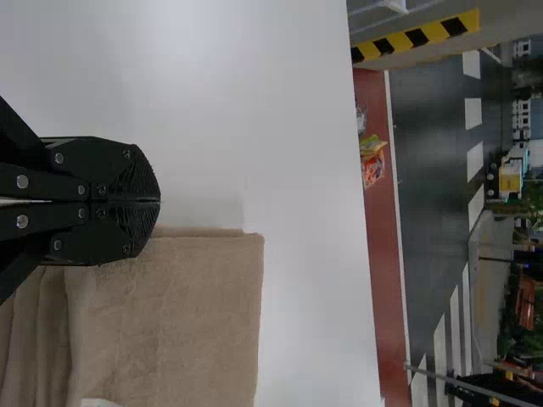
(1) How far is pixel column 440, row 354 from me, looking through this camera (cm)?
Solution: approximately 441.7 centimetres
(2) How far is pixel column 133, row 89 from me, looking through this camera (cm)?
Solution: approximately 27.0 centimetres
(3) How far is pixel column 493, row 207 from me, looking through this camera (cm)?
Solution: approximately 758.0 centimetres
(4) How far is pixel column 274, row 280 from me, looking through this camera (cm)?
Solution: approximately 41.0 centimetres
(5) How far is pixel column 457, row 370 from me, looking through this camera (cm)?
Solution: approximately 526.6 centimetres
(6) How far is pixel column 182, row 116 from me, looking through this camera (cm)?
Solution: approximately 30.7 centimetres
